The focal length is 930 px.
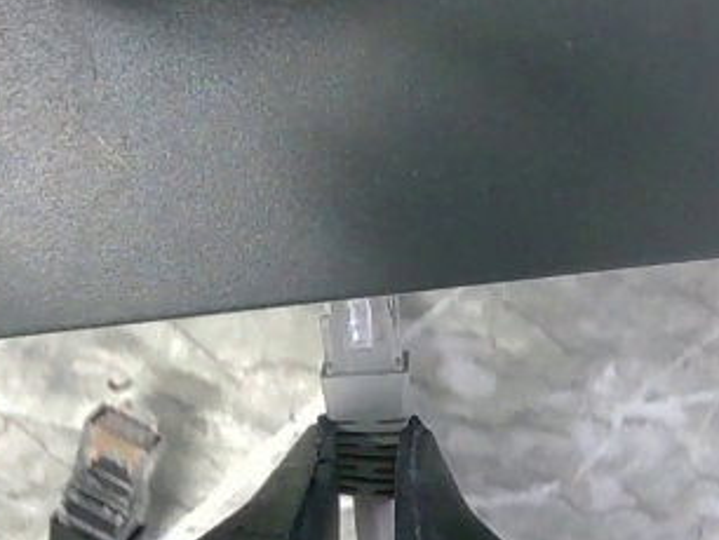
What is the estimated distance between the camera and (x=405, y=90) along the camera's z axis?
116mm

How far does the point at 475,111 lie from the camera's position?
0.12 m

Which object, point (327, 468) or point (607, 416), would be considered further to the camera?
point (607, 416)

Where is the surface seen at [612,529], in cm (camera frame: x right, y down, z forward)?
(4.5, 4.7, 16.1)

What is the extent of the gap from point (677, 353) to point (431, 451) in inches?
1.95

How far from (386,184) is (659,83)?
36 mm

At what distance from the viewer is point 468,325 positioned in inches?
5.99

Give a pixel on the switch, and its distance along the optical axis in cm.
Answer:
[572,57], 11.3 cm

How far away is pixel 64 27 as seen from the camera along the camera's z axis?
0.380 feet

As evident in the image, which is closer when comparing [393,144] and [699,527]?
[393,144]

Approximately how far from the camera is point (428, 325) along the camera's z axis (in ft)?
0.50

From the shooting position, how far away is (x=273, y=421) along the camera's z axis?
0.522 ft

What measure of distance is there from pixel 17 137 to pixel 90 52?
0.049ft

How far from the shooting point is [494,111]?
116mm

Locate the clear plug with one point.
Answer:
(365,351)

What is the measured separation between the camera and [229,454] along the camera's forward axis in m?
0.16

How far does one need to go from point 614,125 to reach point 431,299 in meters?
0.05

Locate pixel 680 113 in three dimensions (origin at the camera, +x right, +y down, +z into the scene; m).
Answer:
(0.040, -0.019, 0.114)
